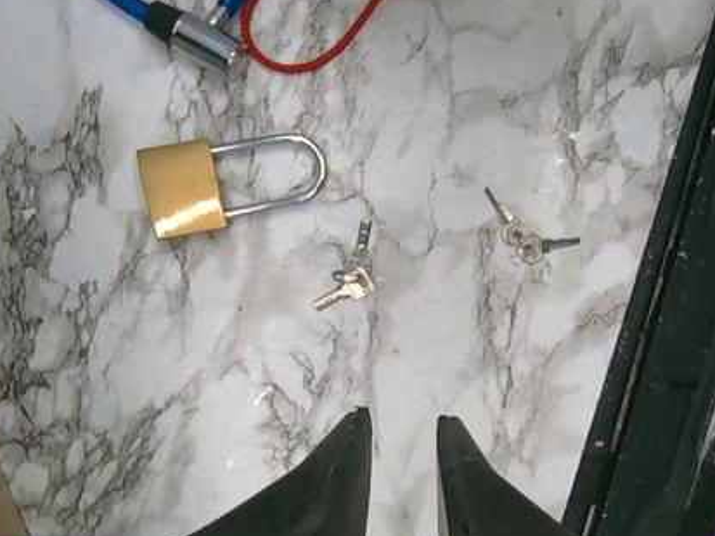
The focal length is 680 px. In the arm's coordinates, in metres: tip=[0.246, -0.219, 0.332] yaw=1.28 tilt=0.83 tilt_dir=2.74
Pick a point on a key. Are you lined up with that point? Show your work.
Key: pixel (355, 286)
Where the gripper would land if lowered straight down: (368, 353)
Error right in the picture ≈ -0.008 m
Error up in the picture ≈ 0.046 m
Picture right, in the arm's axes = (cos(yaw), sin(yaw)) = (cos(1.28), sin(1.28)) = (0.287, 0.958)
Picture up, in the arm's axes = (-sin(yaw), cos(yaw)) = (-0.958, 0.287)
Move = error right × picture right + error up × picture up = -0.008 × (0.287, 0.958) + 0.046 × (-0.958, 0.287) = (-0.046, 0.006) m
Goal = tip + move = (0.246, -0.219) + (-0.046, 0.006) = (0.200, -0.213) m
Distance to move = √((-0.046)² + 0.006²) = 0.046 m
Lined up (within 0.02 m)? 0.046 ≥ 0.02, so no
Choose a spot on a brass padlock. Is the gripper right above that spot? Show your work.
Brass padlock: pixel (182, 199)
Where the gripper would land if lowered straight down: (368, 353)
Error right in the picture ≈ -0.115 m
Error up in the picture ≈ 0.099 m
Picture right, in the arm's axes = (cos(yaw), sin(yaw)) = (cos(1.28), sin(1.28)) = (0.287, 0.958)
Picture up, in the arm's axes = (-sin(yaw), cos(yaw)) = (-0.958, 0.287)
Move = error right × picture right + error up × picture up = -0.115 × (0.287, 0.958) + 0.099 × (-0.958, 0.287) = (-0.128, -0.082) m
Goal = tip + move = (0.246, -0.219) + (-0.128, -0.082) = (0.118, -0.301) m
Distance to move = √((-0.128)² + (-0.082)²) = 0.152 m
Lined up (within 0.02 m)? 0.152 ≥ 0.02, so no
